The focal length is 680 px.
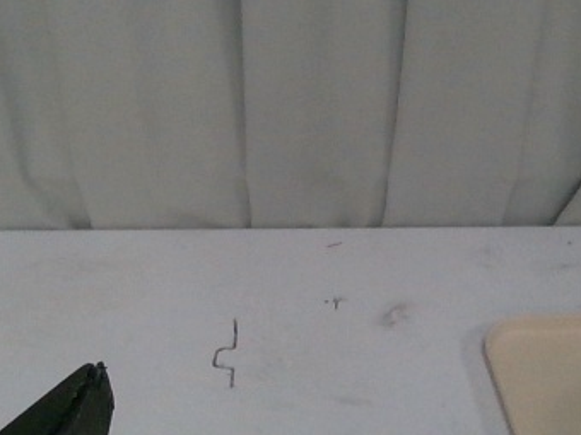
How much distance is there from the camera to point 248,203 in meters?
0.59

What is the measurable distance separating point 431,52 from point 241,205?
20.7 centimetres

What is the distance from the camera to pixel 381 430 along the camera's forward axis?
16.45 inches

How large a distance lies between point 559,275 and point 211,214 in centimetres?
30.0

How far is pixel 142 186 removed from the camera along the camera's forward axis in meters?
0.58

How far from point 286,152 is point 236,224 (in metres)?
0.09

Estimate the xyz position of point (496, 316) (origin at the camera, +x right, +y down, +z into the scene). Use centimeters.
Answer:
(15.6, 7.5, 51.2)

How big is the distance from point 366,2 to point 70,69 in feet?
0.72

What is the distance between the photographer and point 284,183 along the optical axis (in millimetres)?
576

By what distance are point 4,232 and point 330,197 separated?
0.976 ft

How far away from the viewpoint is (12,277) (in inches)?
22.31

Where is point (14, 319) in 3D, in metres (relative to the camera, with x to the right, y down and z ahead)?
(-0.208, 0.077, 0.518)

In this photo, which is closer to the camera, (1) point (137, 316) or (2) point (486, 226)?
(1) point (137, 316)

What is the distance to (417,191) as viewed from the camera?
0.58 metres

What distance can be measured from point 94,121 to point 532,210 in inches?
15.08

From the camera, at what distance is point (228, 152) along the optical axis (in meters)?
0.56

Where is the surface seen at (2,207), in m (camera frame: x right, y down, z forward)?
(-0.248, -0.009, 0.595)

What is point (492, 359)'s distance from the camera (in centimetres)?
46.3

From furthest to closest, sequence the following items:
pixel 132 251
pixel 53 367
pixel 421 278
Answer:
pixel 132 251 → pixel 421 278 → pixel 53 367

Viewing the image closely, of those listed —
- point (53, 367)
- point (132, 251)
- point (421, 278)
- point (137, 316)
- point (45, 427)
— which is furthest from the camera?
point (132, 251)

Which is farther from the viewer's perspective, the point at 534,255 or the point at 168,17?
the point at 534,255

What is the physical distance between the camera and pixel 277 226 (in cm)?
61.0

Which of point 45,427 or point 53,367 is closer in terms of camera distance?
point 45,427
